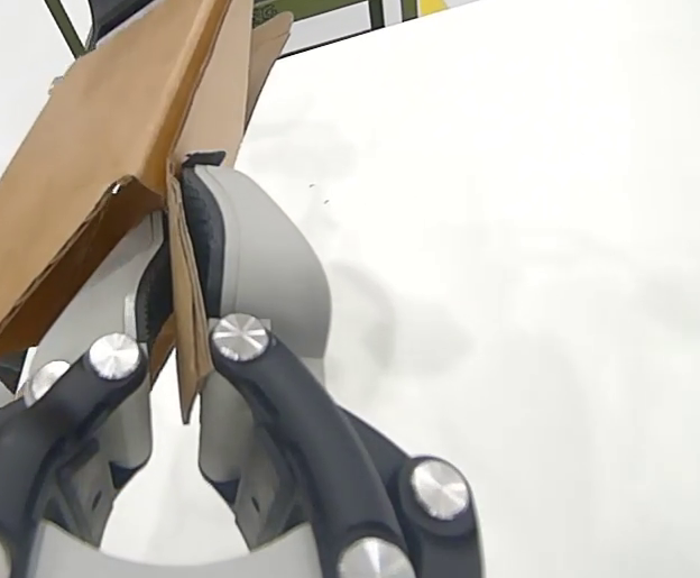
What's the z-distance of the surface at (235,286) from the camera? The z-distance from the camera to the surface at (235,286) is 85 millimeters.
need distance the surface at (235,286) to the surface at (628,159) Between the surface at (235,286) and the surface at (628,159), the distance is 386 millimeters.
the surface at (628,159) further than 800 millimeters from cam nope
How far away does the surface at (635,312) sit from the point where this was shot? From the lens, the surface at (635,312) is about 346 millimeters away.
Tell me the distance from the camera to the surface at (473,340). From where the picture was taken, the surface at (473,340) is about 350 millimeters away.
camera to the surface at (181,504) longer than camera to the surface at (248,439)? yep
How much distance separates the camera from the surface at (685,311)? Looking through the camera, the surface at (685,311) is about 342 millimeters away.
